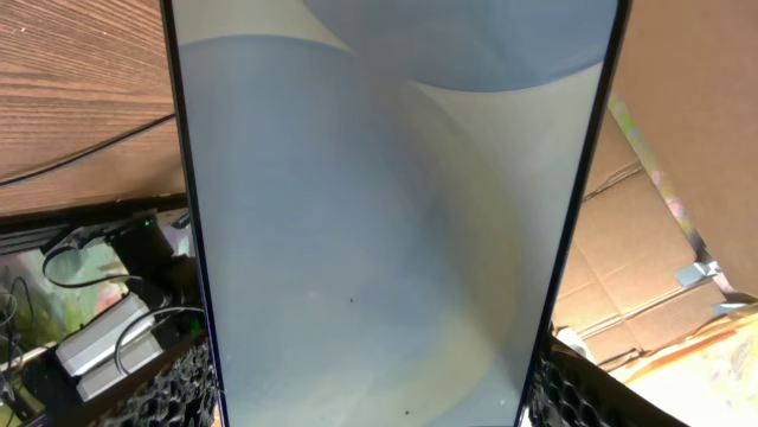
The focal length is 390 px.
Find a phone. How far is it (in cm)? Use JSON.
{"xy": [391, 119], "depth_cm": 7.0}
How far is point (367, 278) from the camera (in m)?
0.08
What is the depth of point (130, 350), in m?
0.54
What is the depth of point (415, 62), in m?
0.07
